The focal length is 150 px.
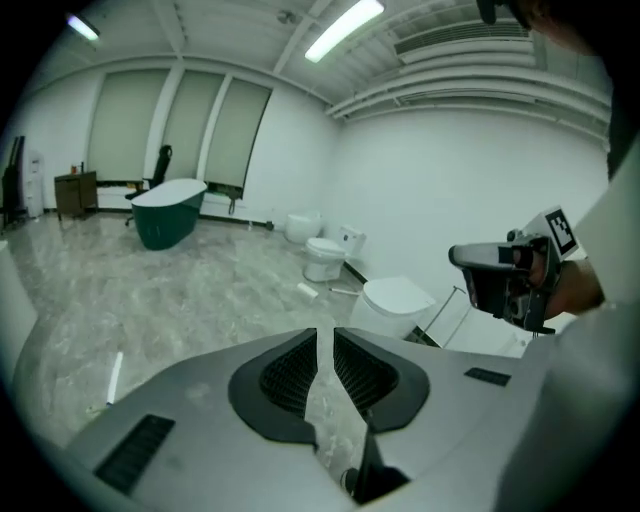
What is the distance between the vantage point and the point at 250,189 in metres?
2.536

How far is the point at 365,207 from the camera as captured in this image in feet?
6.923

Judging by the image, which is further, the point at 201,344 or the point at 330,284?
the point at 330,284

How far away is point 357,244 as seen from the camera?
1739 mm

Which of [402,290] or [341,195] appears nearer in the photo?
[402,290]

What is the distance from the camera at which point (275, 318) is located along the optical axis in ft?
3.523

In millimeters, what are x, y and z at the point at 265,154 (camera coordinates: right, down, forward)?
(-1030, -1836, 2357)

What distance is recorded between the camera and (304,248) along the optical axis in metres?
2.603

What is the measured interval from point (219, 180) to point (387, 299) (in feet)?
10.198

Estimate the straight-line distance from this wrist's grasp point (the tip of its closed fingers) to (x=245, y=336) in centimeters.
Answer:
101.1

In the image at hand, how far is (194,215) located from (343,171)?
2.525 metres

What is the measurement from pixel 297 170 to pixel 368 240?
198.8cm

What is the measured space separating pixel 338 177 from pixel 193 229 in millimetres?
2597

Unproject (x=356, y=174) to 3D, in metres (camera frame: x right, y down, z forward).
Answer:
(0.567, -1.327, 2.277)

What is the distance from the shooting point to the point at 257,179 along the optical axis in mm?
2508

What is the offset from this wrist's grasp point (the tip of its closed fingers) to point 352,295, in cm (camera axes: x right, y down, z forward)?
(34.6, 41.9, 159.1)

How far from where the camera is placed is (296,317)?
115.7 cm

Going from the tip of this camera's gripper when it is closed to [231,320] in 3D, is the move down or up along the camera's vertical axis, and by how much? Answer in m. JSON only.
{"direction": "down", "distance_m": 0.404}

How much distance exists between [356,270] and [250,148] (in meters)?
2.804

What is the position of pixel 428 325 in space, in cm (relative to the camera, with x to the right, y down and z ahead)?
(101.1, 67.2, 118.1)

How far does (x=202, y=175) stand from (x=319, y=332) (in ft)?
9.779

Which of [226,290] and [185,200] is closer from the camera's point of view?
[226,290]

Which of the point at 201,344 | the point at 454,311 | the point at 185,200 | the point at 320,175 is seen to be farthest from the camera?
the point at 320,175

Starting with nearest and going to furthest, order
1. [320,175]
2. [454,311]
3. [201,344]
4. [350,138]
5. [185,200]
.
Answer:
[201,344]
[454,311]
[185,200]
[350,138]
[320,175]

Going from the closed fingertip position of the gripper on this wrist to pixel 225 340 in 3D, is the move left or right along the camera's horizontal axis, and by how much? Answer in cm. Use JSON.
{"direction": "left", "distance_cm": 60.4}

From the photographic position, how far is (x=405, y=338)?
4.047ft

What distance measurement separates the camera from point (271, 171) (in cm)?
254.7
